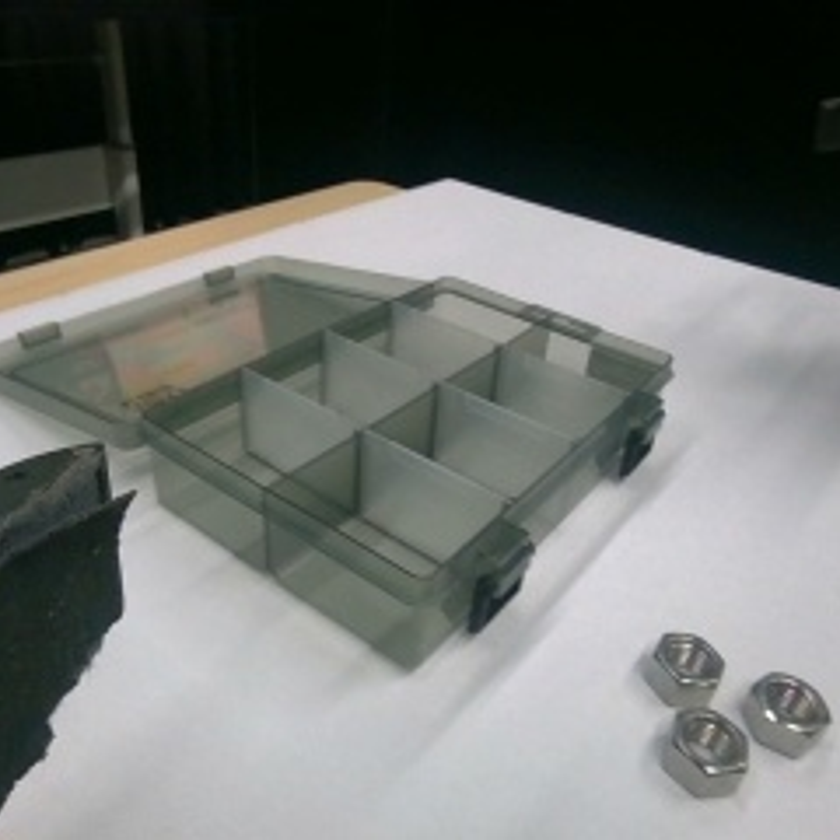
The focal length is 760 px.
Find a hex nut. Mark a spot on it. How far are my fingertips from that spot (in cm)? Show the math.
Where the fingertips would meet: at (485, 470), depth ≈ 11.4 cm
Hex nut: at (684, 663), depth ≈ 24.8 cm
Ahead = object depth − fingertip depth = 24.8 − 11.4 = 13.4 cm
Right of the fingertips ≈ 7.7 cm
Down from the fingertips ≈ 7.2 cm
Distance = √(ahead² + right² + down²) = √(13.4² + 7.7² + 7.2²) = 17.0 cm
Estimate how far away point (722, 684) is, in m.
0.247
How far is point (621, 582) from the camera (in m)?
0.283
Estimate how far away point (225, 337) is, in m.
0.409
